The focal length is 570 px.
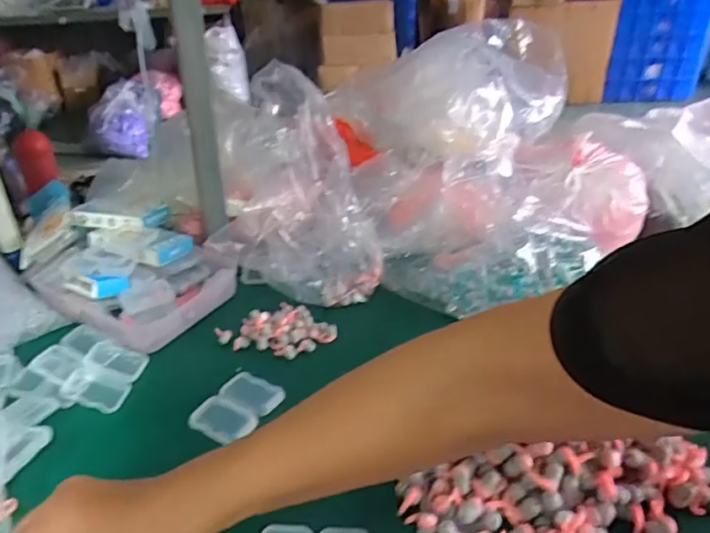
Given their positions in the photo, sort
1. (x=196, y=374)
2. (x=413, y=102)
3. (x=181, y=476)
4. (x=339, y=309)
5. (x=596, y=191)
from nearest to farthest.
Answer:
(x=181, y=476), (x=196, y=374), (x=339, y=309), (x=596, y=191), (x=413, y=102)

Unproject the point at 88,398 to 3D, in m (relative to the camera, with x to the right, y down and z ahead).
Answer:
(-0.250, 0.123, 0.511)

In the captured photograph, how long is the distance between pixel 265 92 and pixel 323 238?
0.191m

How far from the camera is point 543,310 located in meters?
0.319

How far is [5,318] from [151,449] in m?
0.245

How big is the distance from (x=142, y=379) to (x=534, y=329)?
15.34 inches

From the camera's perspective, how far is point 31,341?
1.944 feet

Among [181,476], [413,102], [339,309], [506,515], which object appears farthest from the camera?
[413,102]

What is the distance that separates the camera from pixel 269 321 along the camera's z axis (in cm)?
60.6

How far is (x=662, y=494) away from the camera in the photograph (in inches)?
17.05

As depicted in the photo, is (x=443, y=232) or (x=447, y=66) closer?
(x=443, y=232)

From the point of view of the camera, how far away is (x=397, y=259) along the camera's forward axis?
2.410 feet

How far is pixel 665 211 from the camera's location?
3.071ft

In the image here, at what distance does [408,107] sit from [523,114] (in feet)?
0.611

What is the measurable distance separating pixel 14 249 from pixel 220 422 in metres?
0.402

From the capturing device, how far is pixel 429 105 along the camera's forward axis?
93.7 centimetres

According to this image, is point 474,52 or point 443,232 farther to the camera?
point 474,52

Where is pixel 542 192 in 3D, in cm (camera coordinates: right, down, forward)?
(26.5, -10.4, 82.6)

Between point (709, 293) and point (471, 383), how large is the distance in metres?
0.124

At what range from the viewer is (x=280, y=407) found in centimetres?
51.5

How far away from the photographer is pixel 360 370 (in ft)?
1.141

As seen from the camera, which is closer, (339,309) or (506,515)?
(506,515)

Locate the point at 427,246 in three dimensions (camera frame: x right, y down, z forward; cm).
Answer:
(9.3, -2.6, 74.2)
